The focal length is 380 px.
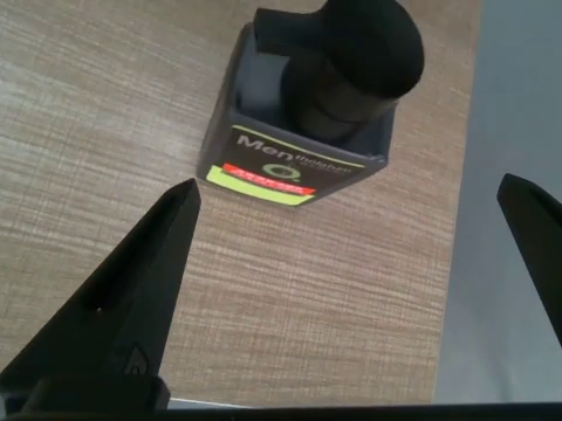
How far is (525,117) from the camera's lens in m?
1.326

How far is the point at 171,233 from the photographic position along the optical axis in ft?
0.337

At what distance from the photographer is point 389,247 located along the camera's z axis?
0.247 m

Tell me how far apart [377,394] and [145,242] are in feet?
0.617

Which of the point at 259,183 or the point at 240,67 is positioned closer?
the point at 240,67

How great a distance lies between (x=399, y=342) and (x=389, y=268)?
4.7 cm

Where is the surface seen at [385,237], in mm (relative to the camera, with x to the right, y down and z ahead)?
(69, 18, 247)

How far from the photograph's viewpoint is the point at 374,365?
9.04 inches

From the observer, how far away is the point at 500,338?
119.4 centimetres

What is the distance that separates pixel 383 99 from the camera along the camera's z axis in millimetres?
100

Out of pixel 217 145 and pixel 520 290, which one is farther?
pixel 520 290

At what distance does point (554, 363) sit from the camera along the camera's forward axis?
1264 mm

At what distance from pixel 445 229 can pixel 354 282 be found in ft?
0.268

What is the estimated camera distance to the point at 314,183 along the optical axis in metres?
0.171

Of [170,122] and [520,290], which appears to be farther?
[520,290]

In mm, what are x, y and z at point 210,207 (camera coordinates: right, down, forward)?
(-39, -2, 216)

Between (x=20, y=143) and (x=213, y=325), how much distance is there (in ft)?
0.426

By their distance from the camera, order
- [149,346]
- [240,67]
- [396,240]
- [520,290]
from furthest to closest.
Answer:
1. [520,290]
2. [396,240]
3. [240,67]
4. [149,346]

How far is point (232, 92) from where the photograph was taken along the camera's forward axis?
124 millimetres

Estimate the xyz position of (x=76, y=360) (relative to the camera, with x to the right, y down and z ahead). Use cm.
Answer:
(-3.4, 2.5, 6.8)

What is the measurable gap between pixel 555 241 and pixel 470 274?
1.232 m

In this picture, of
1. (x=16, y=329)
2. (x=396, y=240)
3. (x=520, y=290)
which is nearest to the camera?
(x=16, y=329)

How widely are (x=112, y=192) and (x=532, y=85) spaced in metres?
1.617
